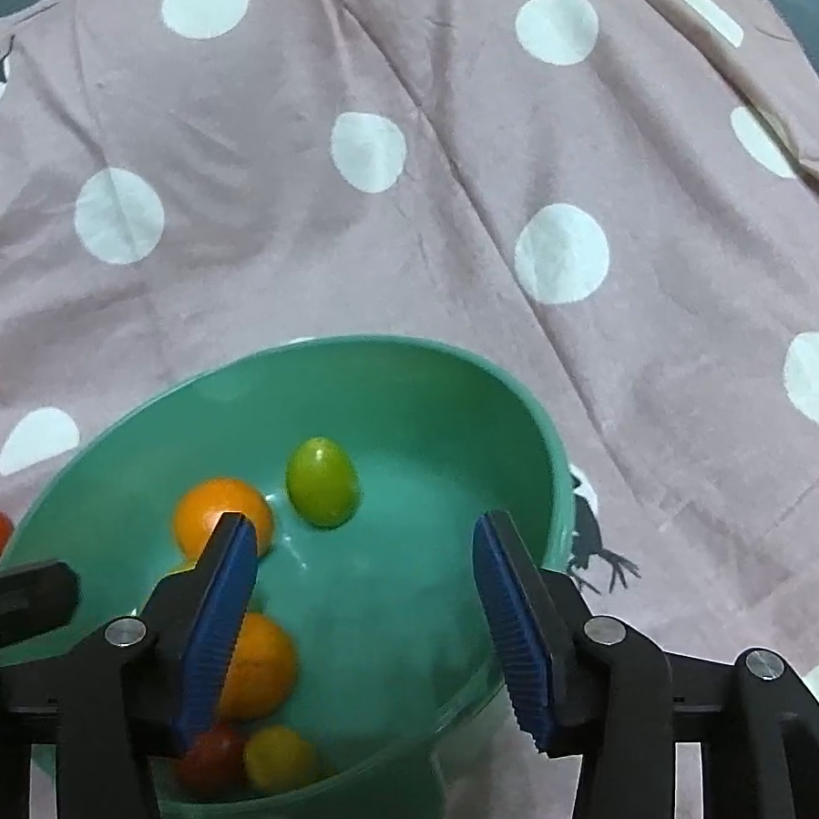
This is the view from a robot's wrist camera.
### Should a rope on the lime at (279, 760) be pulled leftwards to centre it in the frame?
No

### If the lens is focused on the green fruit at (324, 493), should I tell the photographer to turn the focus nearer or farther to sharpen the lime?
Nearer

